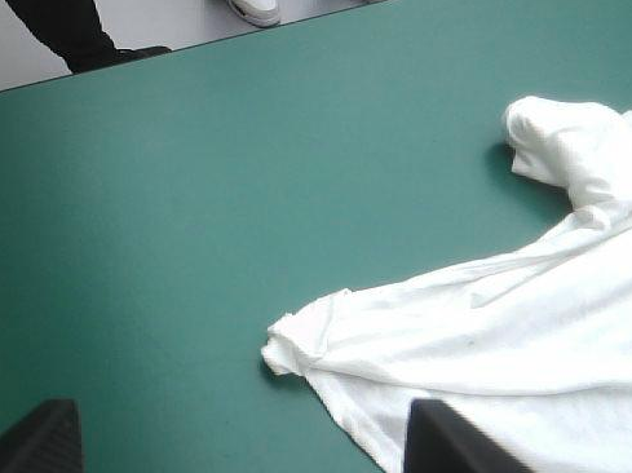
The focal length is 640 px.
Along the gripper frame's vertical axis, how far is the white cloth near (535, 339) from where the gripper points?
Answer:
0.140 m down
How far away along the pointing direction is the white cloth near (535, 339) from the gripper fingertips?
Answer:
approx. 0.324 m
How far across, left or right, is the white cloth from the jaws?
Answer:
0.218 m right
